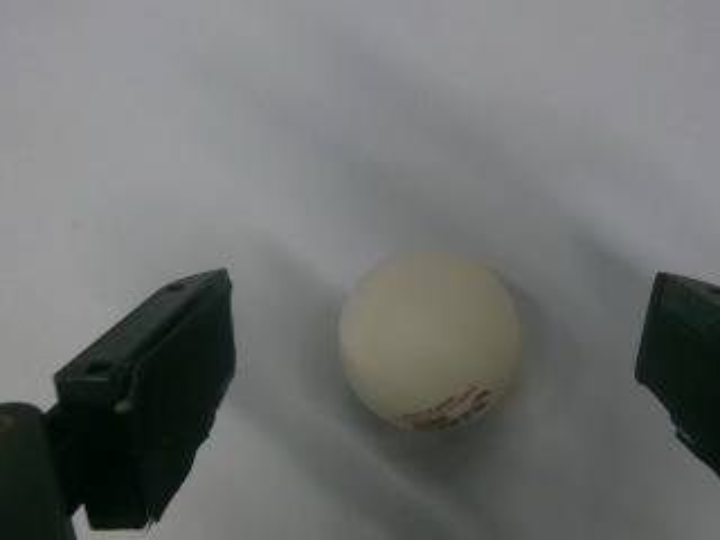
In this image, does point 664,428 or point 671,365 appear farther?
point 664,428

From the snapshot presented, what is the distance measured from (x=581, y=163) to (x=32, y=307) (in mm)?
157

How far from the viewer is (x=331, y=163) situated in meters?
0.14

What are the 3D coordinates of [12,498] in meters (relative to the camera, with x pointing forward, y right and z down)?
(0.051, -0.035, 0.023)

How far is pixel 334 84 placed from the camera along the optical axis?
146 mm

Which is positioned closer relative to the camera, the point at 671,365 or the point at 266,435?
the point at 671,365

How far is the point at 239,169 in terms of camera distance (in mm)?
141

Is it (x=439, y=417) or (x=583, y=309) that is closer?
(x=439, y=417)

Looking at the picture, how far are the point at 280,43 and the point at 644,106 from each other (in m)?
0.11

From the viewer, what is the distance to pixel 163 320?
0.07 metres

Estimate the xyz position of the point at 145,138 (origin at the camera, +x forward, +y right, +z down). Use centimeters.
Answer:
(14.3, -6.1, -3.8)

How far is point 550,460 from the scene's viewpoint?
12.3 cm

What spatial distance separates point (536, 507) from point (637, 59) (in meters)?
0.13

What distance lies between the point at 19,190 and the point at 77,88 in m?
0.03

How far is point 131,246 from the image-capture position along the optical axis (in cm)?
13.7

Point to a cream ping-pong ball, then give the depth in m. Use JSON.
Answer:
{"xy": [428, 338], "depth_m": 0.093}

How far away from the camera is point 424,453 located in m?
0.12

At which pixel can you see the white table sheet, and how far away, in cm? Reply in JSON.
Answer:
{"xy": [383, 115], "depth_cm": 14.3}

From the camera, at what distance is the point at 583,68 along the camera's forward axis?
0.15 meters
